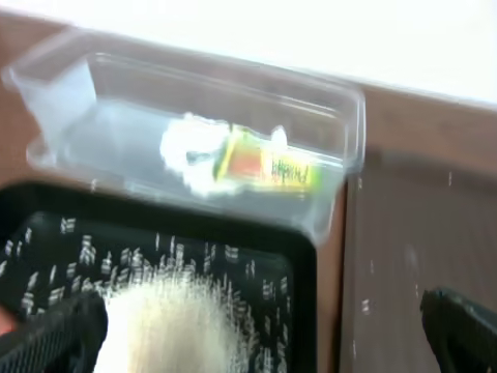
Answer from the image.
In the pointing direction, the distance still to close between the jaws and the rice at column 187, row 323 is 4.6 in.
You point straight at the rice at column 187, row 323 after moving 2.3 in to the left and 5.4 in down.
